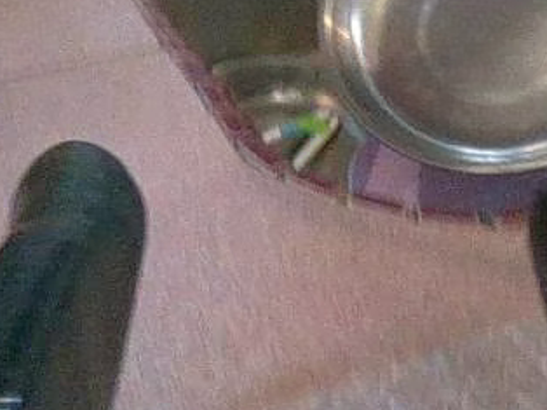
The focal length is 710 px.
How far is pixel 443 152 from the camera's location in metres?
0.32

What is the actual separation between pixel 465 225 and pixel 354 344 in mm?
57

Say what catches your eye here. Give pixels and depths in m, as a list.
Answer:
- bowl (492, 6): 0.332 m

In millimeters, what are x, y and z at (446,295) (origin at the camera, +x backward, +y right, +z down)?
(-189, 46, 24)

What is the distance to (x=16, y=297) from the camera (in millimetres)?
68

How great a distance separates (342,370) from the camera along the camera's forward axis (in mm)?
171

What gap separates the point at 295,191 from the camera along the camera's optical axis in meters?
0.22

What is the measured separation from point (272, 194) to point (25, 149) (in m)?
0.09

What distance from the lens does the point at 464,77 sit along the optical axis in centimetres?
33.2

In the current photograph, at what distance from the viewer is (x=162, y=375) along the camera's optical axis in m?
0.17

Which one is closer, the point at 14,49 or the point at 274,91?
the point at 14,49

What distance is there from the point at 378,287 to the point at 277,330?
31 mm

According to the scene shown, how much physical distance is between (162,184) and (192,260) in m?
0.04

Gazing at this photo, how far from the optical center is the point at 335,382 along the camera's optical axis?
0.17 metres

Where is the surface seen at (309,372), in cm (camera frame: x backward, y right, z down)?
(-17.1, 0.8, 4.0)

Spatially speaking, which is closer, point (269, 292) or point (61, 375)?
point (61, 375)

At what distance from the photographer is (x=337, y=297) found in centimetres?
18.8
